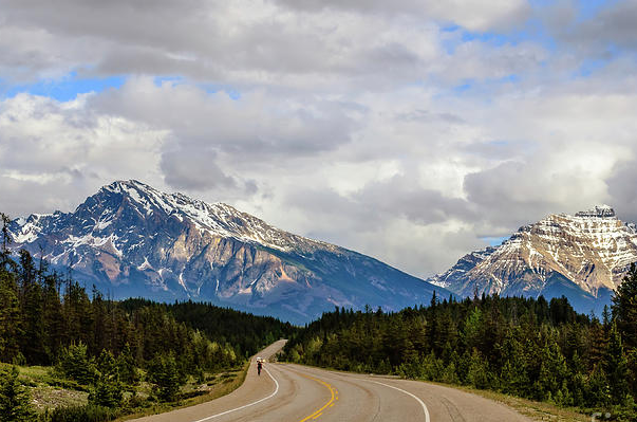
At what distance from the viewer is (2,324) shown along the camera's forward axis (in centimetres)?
7046

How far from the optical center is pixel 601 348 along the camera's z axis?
7516 centimetres

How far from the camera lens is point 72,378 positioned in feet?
193

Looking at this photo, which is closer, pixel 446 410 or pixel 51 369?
pixel 446 410

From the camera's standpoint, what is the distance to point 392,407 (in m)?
28.1

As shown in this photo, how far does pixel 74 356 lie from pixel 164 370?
18.5 m

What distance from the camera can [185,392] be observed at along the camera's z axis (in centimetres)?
5664

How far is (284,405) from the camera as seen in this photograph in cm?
3078

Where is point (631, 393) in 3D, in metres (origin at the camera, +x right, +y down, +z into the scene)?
(25.48, 14.90, 53.49)

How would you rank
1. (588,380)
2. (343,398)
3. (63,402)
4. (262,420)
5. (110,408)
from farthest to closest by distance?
(588,380) > (63,402) > (343,398) > (110,408) > (262,420)

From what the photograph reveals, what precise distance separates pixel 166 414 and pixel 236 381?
94.4 feet

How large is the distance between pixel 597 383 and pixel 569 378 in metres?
7.34

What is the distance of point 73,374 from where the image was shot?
2363 inches

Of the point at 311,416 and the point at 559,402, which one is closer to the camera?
the point at 311,416

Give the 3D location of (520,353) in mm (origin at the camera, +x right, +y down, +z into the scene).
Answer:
(19648, 13902, 63729)

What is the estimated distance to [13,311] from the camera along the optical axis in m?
77.6

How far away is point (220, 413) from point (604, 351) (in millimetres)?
51338

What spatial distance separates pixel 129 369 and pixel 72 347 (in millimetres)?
8623

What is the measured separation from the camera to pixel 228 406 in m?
30.7

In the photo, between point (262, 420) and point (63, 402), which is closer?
point (262, 420)

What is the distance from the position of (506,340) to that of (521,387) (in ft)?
84.7

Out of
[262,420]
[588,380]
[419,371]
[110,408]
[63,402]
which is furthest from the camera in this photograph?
[419,371]

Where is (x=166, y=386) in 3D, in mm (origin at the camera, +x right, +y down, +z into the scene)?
(-10427, 12004, 44341)
